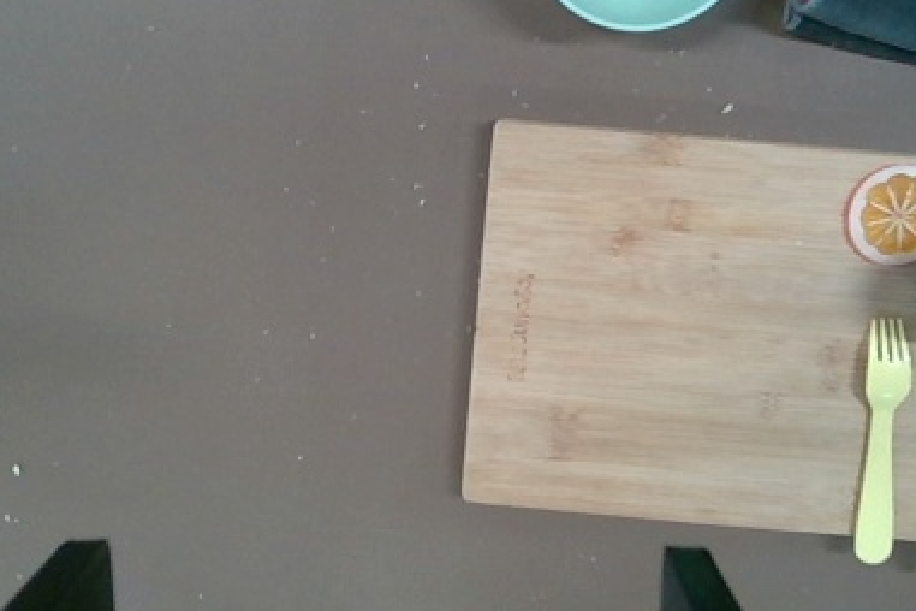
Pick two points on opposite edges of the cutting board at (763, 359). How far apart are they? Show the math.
Real size ≈ 23.6 cm
Edges: (750, 526), (782, 144)
Size in pixels = √((782 - 750)² + (526 - 144)²) = 383 px
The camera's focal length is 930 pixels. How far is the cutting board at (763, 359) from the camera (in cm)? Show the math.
Depth = focal length · real size / size in pixels = 930 · 23.6 / 383 = 57.3 cm
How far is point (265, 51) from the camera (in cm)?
53.5
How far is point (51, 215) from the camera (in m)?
0.564
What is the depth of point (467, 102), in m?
0.536
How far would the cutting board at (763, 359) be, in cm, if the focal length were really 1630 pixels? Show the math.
Depth = focal length · real size / size in pixels = 1630 · 23.6 / 383 = 100.4 cm
